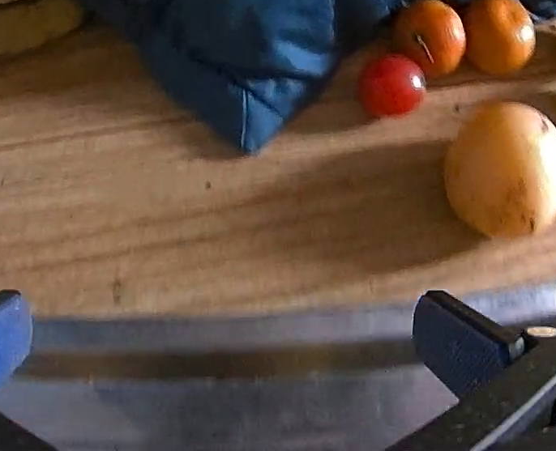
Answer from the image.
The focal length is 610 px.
> Checking: how far is the surface at <70, 397> from my camera right now (centimeters)? Reply in plain English.
It's roughly 19.1 cm from the lens.
> Find the distance between the surface at <191, 289> and the surface at <444, 397>. Give it in centimeters. Reply in plain English.
It comes to 9.6 cm.
> Could you check if the surface at <444, 397> is closer to the camera than 43 cm? Reply YES or NO.
YES
